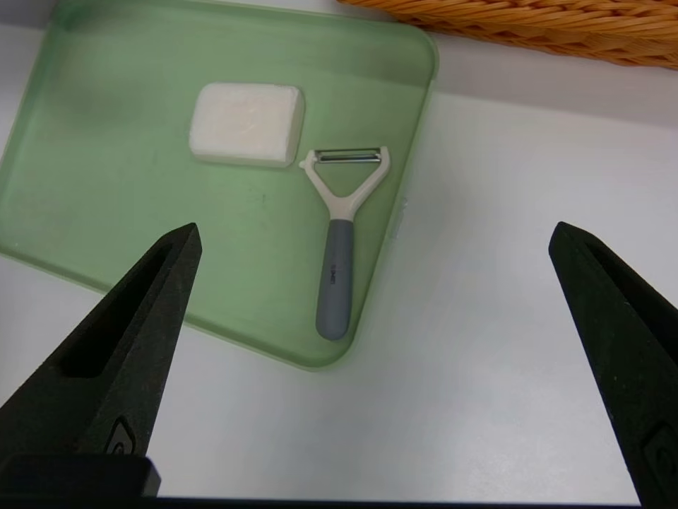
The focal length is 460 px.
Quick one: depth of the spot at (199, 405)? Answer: Around 0.356 m
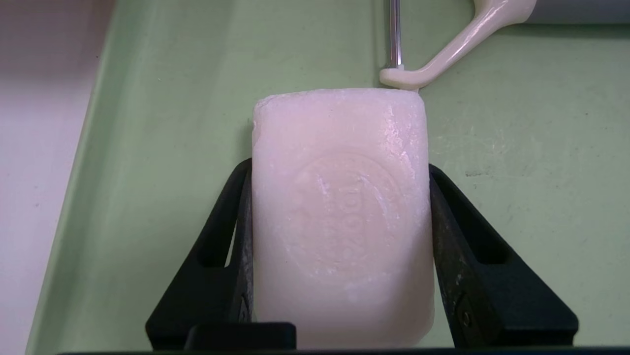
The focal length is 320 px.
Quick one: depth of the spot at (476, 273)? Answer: Around 0.081 m
